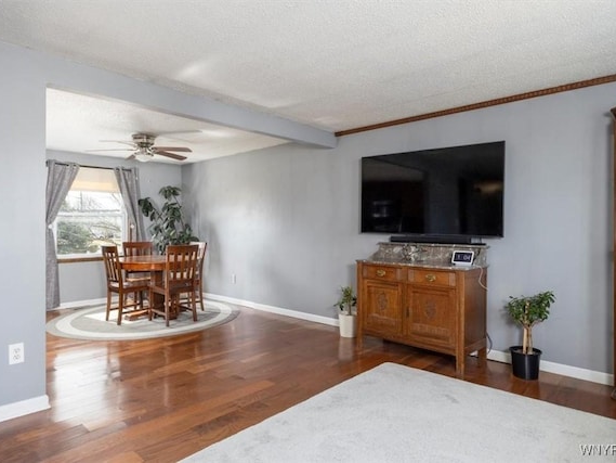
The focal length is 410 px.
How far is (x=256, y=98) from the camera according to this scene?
3.68 meters

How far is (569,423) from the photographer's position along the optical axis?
2506mm

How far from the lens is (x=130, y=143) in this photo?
543 cm

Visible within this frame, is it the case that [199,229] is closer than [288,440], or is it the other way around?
[288,440]

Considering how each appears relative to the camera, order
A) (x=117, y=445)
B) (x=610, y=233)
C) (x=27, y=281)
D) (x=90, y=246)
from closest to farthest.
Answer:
(x=117, y=445), (x=27, y=281), (x=610, y=233), (x=90, y=246)

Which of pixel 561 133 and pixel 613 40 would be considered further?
pixel 561 133

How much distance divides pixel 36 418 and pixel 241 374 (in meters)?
1.41

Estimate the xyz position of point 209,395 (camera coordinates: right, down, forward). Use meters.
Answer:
(-0.70, 1.16, 2.89)

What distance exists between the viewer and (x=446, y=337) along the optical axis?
3472 millimetres

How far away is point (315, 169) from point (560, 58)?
2.96m

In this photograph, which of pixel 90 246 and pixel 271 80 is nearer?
pixel 271 80

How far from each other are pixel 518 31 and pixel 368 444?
2.51m

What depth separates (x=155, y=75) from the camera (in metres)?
3.09

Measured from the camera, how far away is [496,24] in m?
2.35

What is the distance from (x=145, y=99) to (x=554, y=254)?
3578 millimetres

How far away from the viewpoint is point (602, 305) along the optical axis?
3.23 meters

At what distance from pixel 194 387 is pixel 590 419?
2630mm

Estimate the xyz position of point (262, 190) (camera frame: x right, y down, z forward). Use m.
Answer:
(-0.66, -0.60, 5.91)

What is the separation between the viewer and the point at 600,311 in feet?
10.6

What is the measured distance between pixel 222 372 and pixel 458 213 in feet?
8.33

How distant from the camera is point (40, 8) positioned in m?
2.13

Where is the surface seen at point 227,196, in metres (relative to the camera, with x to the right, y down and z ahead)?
(-1.28, -0.55, 6.47)

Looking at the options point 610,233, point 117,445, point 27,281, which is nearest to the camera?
point 117,445
